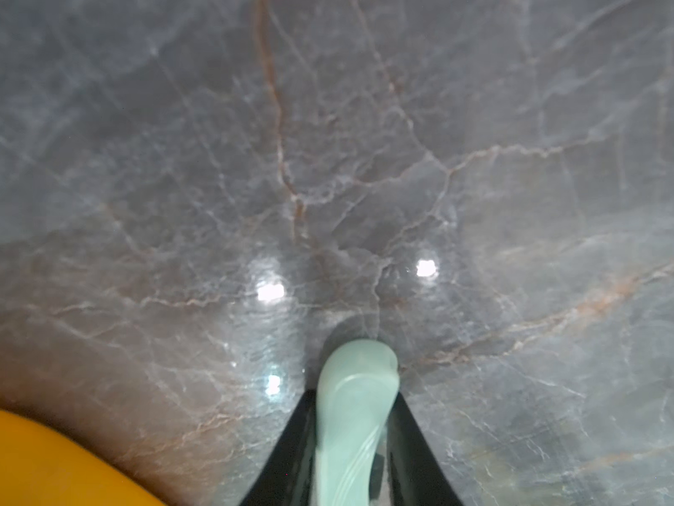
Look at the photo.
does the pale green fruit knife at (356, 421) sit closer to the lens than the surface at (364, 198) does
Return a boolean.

false

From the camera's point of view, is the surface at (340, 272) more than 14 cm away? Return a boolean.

false

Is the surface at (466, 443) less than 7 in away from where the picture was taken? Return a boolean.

true

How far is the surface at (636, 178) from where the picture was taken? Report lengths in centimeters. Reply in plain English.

Looking through the camera, the surface at (636, 178) is about 5.8 cm away.

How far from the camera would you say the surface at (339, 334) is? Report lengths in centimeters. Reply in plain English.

The surface at (339, 334) is at a depth of 8.1 cm.

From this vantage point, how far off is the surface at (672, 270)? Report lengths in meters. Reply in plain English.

The camera is separated from the surface at (672, 270) by 0.070 m.

